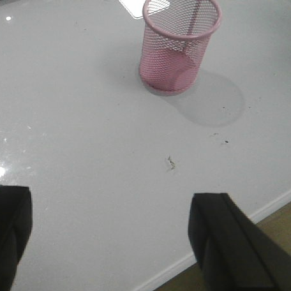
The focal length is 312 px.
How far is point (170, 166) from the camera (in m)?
0.365
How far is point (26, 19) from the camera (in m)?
0.495
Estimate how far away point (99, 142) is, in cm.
38.1
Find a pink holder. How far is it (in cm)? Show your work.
Position in the image: (178, 45)
Edges: (142, 44), (206, 47)
Size in the image = √((206 - 142)² + (47 - 44)²) = 64 px
Physical size ≈ 7.6 cm
Depth = focal length × physical size / size in the image = 312 × 7.6 / 64 = 37.0 cm
